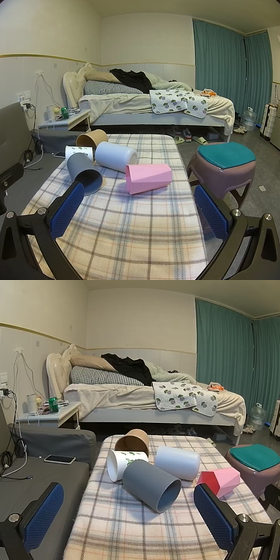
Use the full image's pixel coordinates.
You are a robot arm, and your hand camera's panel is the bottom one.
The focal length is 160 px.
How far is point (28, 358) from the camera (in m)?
1.013
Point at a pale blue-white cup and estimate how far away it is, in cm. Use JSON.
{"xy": [177, 462], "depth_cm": 34.0}
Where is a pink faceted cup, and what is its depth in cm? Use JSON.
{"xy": [219, 480], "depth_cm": 26.2}
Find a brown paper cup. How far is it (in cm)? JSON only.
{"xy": [132, 442], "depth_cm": 40.9}
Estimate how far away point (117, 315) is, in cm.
229.0
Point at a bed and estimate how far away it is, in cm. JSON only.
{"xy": [147, 396], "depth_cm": 147.1}
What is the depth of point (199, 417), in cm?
149.4
